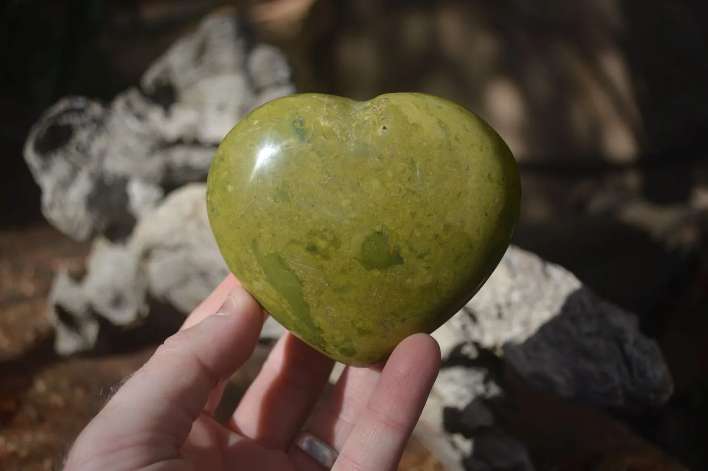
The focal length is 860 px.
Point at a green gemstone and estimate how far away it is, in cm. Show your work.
Location: (362, 215)
Edge pixels: (209, 219), (519, 208)
Size in the image = √((519 - 209)² + (219 - 208)²) = 310 px
True size ≈ 9.8 cm
Depth = focal length × true size / size in the image = 860 × 9.8 / 310 = 27.2 cm
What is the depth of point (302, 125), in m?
0.27
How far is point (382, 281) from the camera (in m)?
0.27
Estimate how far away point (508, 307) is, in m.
0.36
